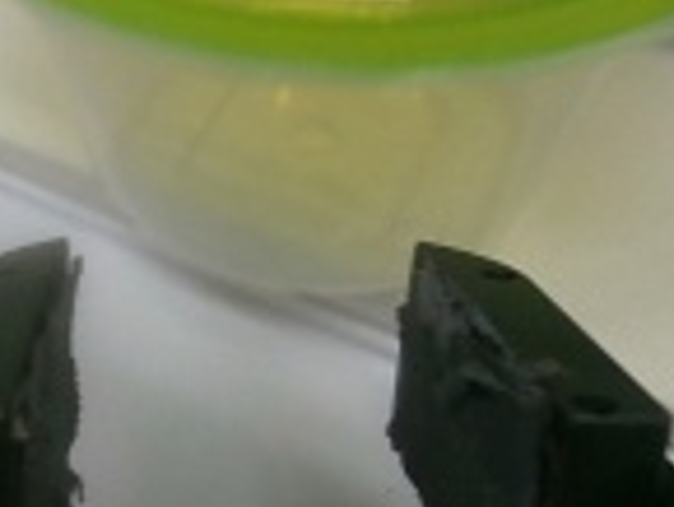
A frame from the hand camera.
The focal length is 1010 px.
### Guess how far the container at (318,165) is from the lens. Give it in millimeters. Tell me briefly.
The estimated depth of the container at (318,165) from the camera is 183 millimeters.

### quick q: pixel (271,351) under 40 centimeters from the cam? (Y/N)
Y

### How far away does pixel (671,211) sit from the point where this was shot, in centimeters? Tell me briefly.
Pixel (671,211) is at a depth of 18.1 centimeters.

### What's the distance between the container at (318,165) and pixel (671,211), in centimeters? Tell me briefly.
The estimated distance from pixel (671,211) to the container at (318,165) is 5.8 centimeters.

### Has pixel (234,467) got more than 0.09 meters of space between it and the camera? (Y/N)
Y

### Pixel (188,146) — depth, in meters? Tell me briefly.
From the viewpoint of this photo, pixel (188,146) is 0.184 meters away.

